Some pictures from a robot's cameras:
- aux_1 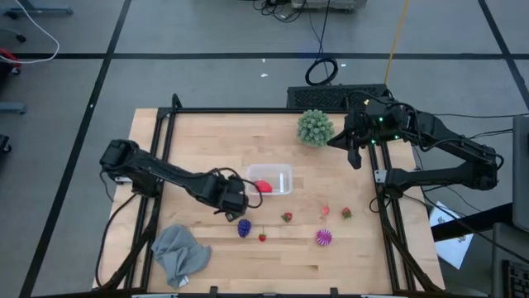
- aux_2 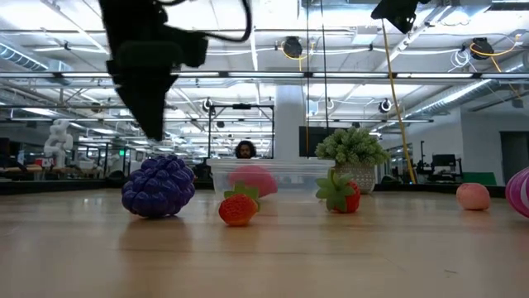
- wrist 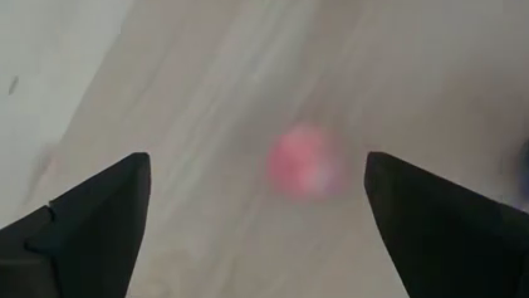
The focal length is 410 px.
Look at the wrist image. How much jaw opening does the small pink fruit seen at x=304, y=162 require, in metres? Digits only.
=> 0.028
